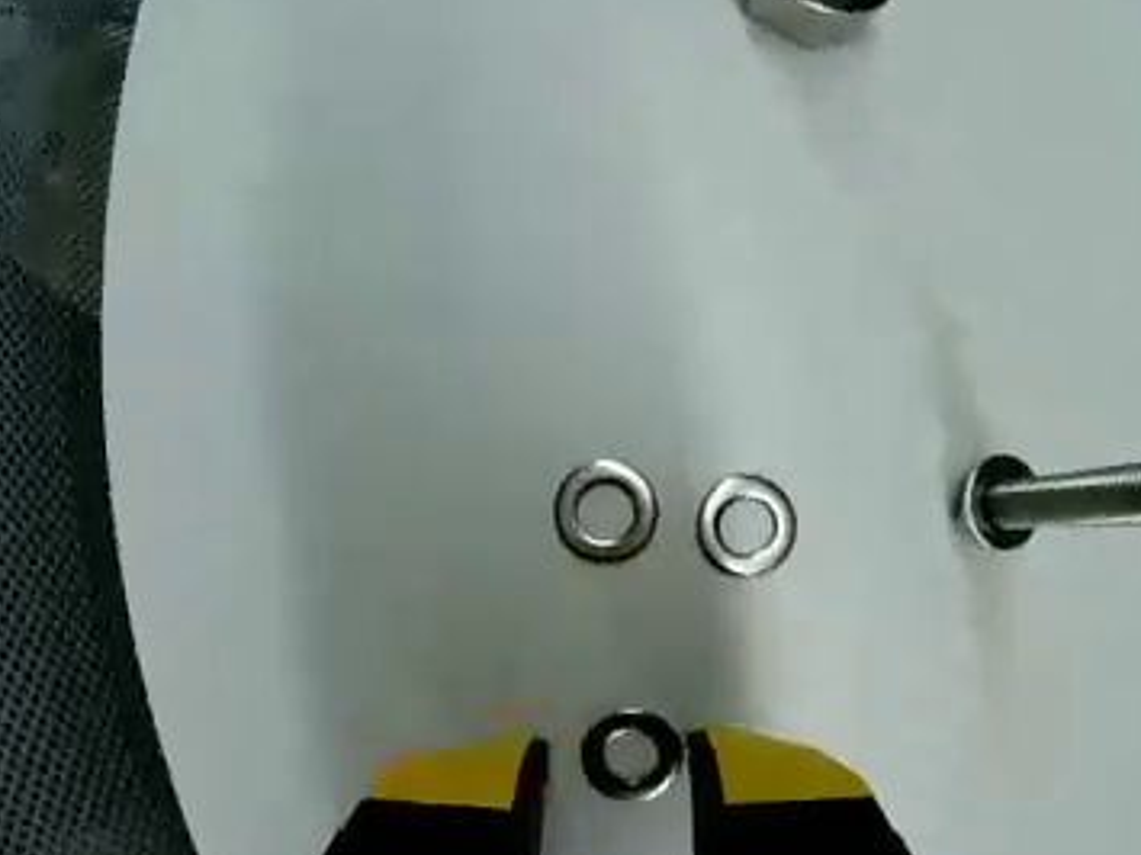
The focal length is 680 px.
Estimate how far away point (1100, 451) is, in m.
0.13
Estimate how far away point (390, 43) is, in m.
0.14
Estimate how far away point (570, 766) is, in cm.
12.1
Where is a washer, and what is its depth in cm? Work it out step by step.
Position in the image: (744, 486)
Edge pixels: (747, 477), (747, 576)
Apparent size = 576 - 477 = 99 px
Actual size: about 1.9 cm
Distance = focal length * actual size / apparent size = 680 * 1.9 / 99 = 13.1 cm
